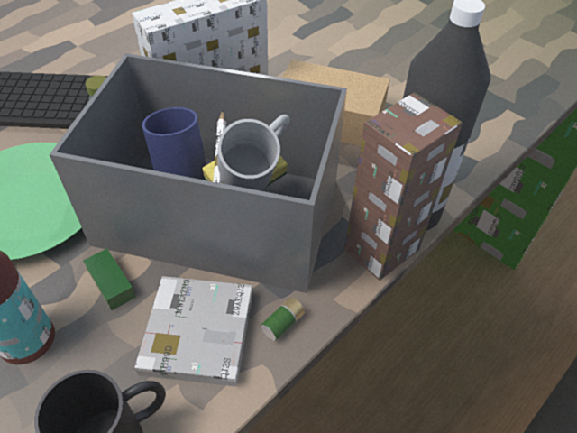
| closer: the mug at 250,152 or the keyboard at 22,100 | The mug |
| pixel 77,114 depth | 34 inches |
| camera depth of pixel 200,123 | 31 inches |
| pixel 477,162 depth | 33 inches |
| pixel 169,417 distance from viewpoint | 23 inches |
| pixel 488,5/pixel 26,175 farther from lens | Pixel 488,5 |
